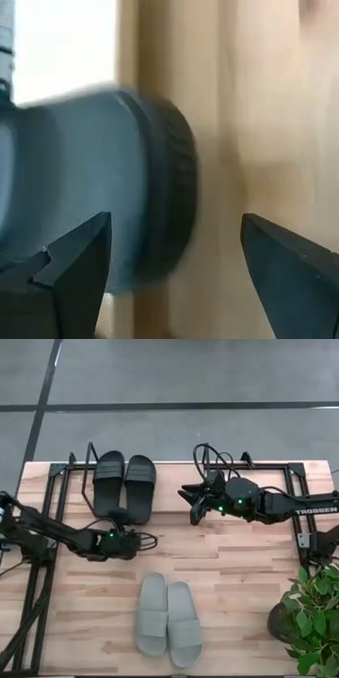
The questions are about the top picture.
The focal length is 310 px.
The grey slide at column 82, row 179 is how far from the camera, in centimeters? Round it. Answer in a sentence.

The distance between the lens and the grey slide at column 82, row 179 is 13 cm.

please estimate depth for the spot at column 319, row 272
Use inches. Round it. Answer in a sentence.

The spot at column 319, row 272 has a depth from the camera of 3 in.

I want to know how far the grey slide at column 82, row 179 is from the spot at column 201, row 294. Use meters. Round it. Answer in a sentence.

The distance separating the grey slide at column 82, row 179 and the spot at column 201, row 294 is roughly 0.09 m.

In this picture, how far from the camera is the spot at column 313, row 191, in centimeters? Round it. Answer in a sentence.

Looking through the camera, the spot at column 313, row 191 is about 12 cm away.

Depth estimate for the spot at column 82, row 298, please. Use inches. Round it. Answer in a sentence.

The spot at column 82, row 298 appears at a camera distance of 3 in.

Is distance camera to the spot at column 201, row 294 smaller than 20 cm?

yes

